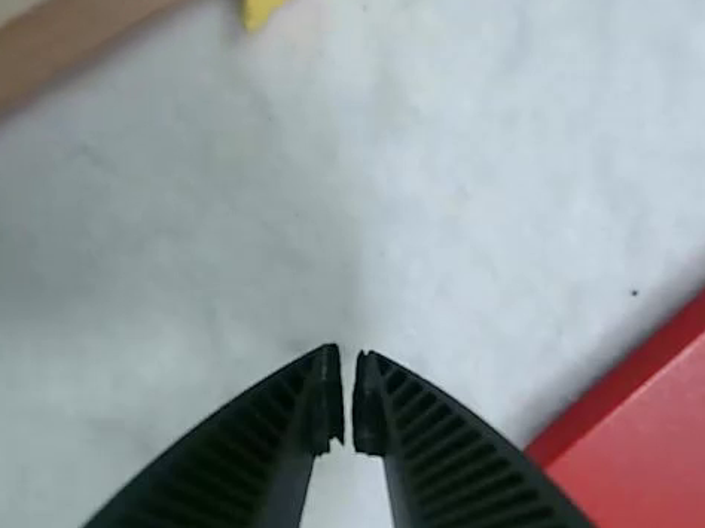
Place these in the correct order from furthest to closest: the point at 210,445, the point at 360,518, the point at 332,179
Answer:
1. the point at 360,518
2. the point at 332,179
3. the point at 210,445

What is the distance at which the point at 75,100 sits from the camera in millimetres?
118

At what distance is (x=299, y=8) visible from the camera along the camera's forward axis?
11.1 cm

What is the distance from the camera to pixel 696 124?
0.114 metres

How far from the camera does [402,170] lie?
0.392ft

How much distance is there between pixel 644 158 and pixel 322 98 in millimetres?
57

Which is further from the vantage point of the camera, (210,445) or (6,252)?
(6,252)

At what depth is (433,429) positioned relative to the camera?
0.102 meters

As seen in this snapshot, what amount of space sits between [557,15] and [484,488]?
0.075m

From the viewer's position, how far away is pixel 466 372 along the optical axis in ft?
0.433

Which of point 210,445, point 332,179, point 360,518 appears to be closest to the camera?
point 210,445

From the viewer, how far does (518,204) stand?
120mm

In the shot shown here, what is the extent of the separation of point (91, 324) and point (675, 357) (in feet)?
0.362

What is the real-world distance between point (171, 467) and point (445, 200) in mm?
64

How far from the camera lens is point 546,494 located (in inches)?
3.41

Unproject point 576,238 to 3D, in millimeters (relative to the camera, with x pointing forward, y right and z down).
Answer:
(122, 41, -5)

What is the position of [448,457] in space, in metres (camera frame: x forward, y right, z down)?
(0.095, 0.014, 0.028)

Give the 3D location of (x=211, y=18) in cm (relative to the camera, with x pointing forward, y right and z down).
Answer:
(11.2, -2.3, -4.0)

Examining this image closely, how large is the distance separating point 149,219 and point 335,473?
65mm

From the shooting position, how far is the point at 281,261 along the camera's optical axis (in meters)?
0.126

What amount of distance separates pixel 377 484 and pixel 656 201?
3.13 inches

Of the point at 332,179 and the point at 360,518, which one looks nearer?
the point at 332,179

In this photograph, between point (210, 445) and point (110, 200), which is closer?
point (210, 445)
